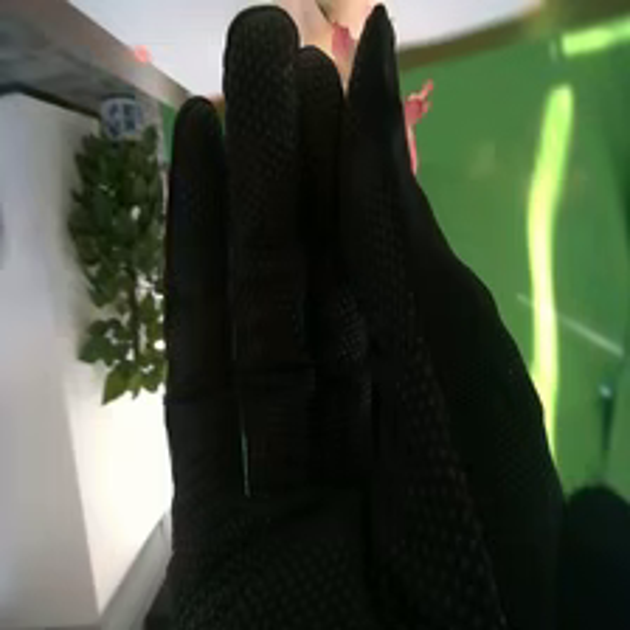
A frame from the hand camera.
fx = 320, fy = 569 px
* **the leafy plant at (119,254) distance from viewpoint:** 2.47 m.
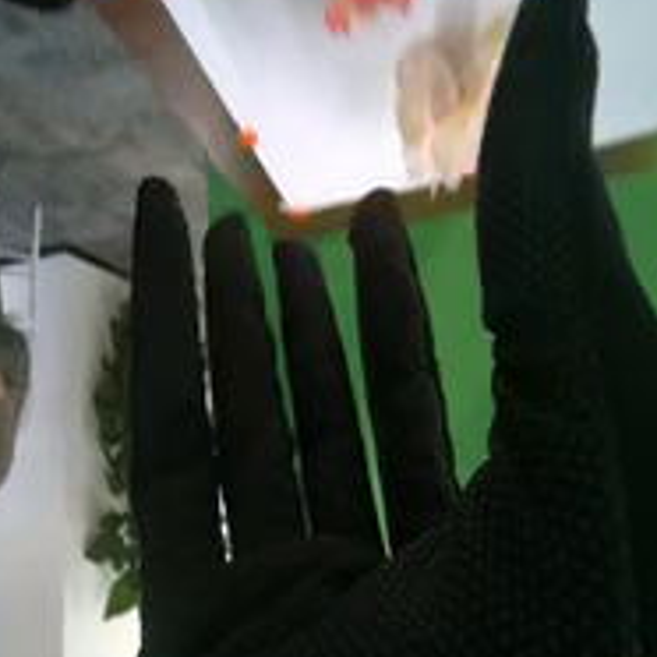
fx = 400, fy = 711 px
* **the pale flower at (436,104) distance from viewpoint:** 0.21 m.
